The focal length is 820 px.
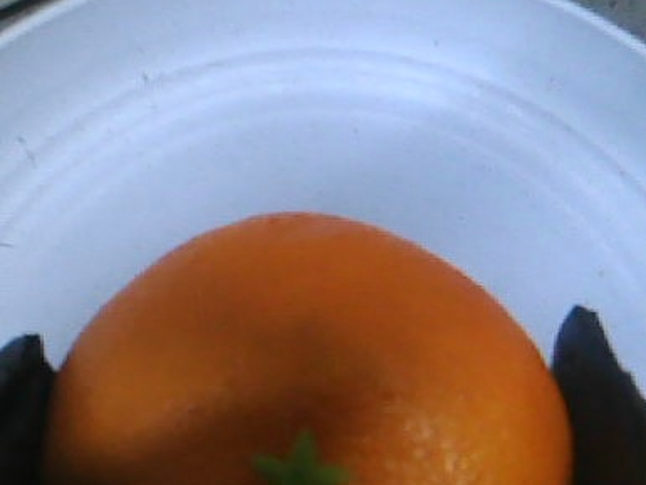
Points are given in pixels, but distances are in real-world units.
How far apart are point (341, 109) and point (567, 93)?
2.20 inches

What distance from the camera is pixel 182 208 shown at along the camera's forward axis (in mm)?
196

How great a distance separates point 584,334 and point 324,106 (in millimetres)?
115

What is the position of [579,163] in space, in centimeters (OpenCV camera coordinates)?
(6.4, -2.0, 20.4)

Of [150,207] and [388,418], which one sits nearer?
[388,418]

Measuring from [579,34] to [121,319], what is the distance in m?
0.141

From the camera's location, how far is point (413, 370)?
93mm

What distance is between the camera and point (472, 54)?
0.206 m

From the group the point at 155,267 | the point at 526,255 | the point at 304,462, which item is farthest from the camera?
the point at 526,255

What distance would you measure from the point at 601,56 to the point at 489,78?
27 millimetres

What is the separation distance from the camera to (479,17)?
0.201 m

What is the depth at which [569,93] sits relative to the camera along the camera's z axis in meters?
0.202

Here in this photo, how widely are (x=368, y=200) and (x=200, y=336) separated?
0.112 meters

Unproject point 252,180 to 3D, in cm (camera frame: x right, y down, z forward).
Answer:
(-1.7, -1.5, 20.1)

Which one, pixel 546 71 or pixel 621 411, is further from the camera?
pixel 546 71

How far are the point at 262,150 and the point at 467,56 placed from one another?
2.22 inches

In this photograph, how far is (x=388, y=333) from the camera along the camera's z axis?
9.5 centimetres

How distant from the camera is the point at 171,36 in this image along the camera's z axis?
196 millimetres

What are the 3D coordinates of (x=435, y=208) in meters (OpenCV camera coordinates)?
(0.028, -0.008, 0.204)

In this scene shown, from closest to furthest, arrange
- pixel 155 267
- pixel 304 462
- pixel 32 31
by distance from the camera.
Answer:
pixel 304 462 < pixel 155 267 < pixel 32 31

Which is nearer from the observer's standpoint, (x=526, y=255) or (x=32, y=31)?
(x=32, y=31)

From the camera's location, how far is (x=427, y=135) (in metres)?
0.209

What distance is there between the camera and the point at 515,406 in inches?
3.81
